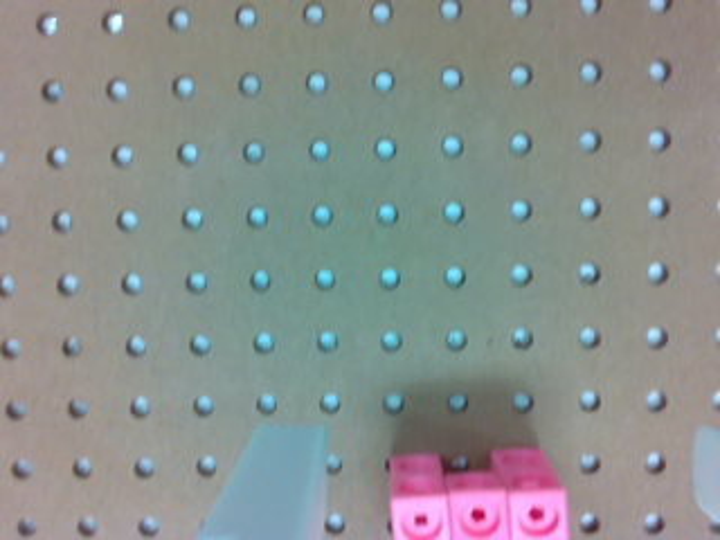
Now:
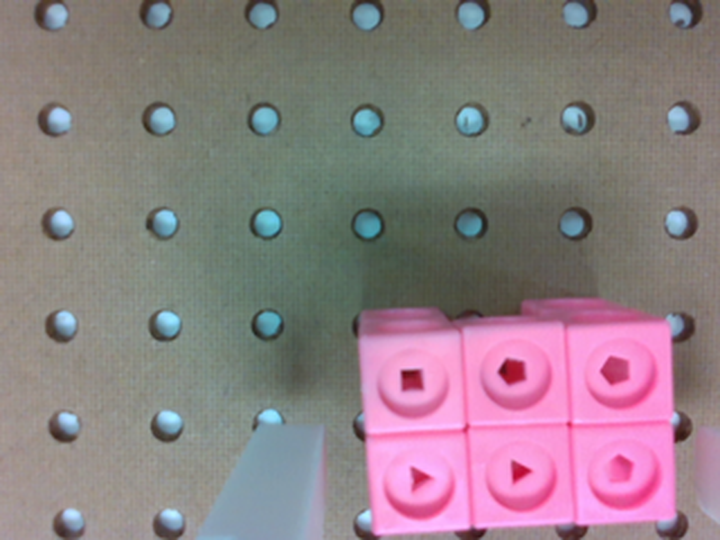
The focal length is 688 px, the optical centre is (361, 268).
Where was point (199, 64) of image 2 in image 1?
[288, 309]
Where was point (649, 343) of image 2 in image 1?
[554, 500]
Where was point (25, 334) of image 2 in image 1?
[186, 472]
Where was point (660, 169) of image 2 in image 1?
[575, 369]
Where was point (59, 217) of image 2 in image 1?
[205, 401]
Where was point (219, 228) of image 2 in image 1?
[302, 407]
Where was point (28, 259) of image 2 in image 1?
[187, 427]
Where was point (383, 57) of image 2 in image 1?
[401, 303]
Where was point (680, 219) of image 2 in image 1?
[589, 398]
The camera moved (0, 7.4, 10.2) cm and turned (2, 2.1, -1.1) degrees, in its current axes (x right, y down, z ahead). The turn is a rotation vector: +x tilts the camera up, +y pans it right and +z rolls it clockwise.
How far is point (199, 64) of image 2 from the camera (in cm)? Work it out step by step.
In image 1: (288, 309)
Lens distortion: small
Corrected for the turn = (288, 309) rotated by (-2, -2.1, 1.1) degrees = (261, 332)
Disparity in y = 332 - 64 = 268 px
Pixels from centre = 332 - 268 = 64 px
Depth = (focal length × move down - pixels from centre × move ahead) / disparity = (688 × 7.4 - 64 × 10.2) / 268 = (5091.2 - 652.8) / 268 = 4438.4 / 268 = 16.6 cm
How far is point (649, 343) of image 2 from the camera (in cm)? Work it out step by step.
In image 1: (554, 500)
Lens distortion: small
Corrected for the turn = (554, 500) rotated by (-2, -2.1, 1.1) degrees = (525, 528)
Disparity in y = 528 - 343 = 185 px
Pixels from centre = 528 - 268 = 260 px
Depth = (focal length × move down - pixels from centre × move ahead) / disparity = (688 × 7.4 - 260 × 10.2) / 185 = (5091.2 - 2652) / 185 = 2439.2 / 185 = 13.2 cm
